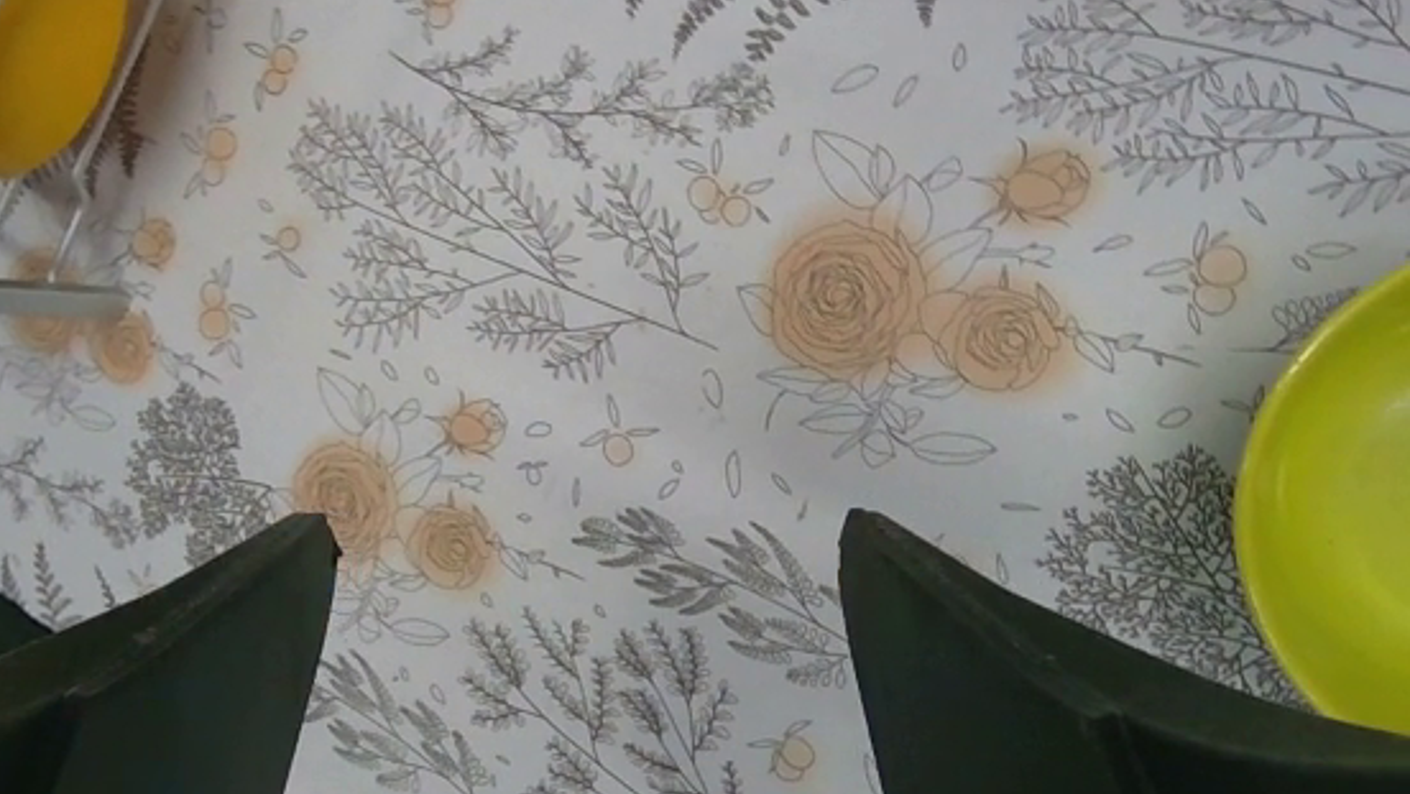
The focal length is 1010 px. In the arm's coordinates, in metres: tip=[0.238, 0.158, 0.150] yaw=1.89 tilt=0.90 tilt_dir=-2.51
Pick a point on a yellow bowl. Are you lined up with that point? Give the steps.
Yellow bowl: at (1321, 496)
Spot straight below the gripper: (768, 459)
Error right in the image ≈ 0.127 m
Error up in the image ≈ -0.003 m
Image right, in the arm's axes = (cos(yaw), sin(yaw)) = (cos(1.89), sin(1.89)) = (-0.314, 0.949)
Image up, in the arm's axes = (-sin(yaw), cos(yaw)) = (-0.949, -0.314)
Move = error right · image right + error up · image up = 0.127 · (-0.314, 0.949) + (-0.003) · (-0.949, -0.314) = (-0.037, 0.121) m
Goal = tip + move = (0.238, 0.158) + (-0.037, 0.121) = (0.201, 0.279) m
Distance to move = √((-0.037)² + 0.121²) = 0.127 m
Lined up (within 0.02 m)? 0.127 ≥ 0.02, so no
